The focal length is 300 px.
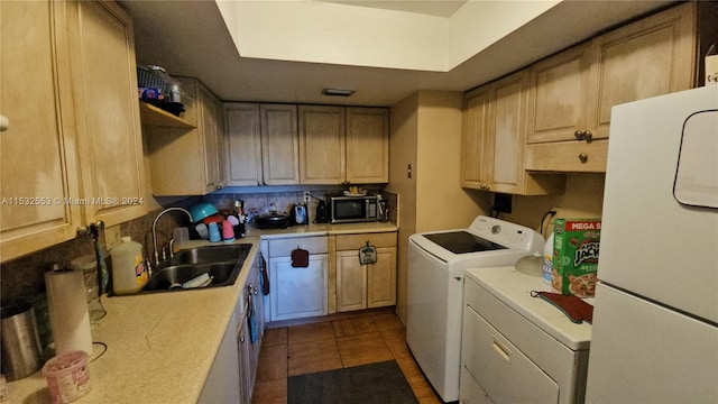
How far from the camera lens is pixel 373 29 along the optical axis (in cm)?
173

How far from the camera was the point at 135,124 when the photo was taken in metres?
1.16

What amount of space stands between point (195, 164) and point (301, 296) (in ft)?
4.66

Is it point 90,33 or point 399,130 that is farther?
point 399,130

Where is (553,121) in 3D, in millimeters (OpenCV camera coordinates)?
(1040, -429, 1625)

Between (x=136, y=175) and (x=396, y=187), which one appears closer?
(x=136, y=175)

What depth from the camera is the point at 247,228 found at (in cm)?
292

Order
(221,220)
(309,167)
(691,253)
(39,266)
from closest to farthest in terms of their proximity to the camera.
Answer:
1. (691,253)
2. (39,266)
3. (221,220)
4. (309,167)

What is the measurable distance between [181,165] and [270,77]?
0.83 metres

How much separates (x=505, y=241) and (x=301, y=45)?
5.67ft

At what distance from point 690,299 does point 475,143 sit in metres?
1.77

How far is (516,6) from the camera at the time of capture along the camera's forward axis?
52.6 inches

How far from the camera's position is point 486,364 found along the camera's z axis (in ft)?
5.12

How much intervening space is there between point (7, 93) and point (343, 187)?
2.70 meters

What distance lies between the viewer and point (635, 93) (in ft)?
4.11

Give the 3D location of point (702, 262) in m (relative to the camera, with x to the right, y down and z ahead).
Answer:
(0.74, 0.13, 0.65)

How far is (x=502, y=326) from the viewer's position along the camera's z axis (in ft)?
4.75

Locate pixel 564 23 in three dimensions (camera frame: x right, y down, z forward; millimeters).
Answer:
(878, -763, 1297)

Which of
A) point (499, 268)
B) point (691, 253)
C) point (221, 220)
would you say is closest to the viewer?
point (691, 253)

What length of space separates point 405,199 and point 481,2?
1525 mm

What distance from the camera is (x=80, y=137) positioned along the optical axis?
829mm

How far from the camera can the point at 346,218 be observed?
3.03 m

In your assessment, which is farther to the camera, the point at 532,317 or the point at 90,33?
the point at 532,317
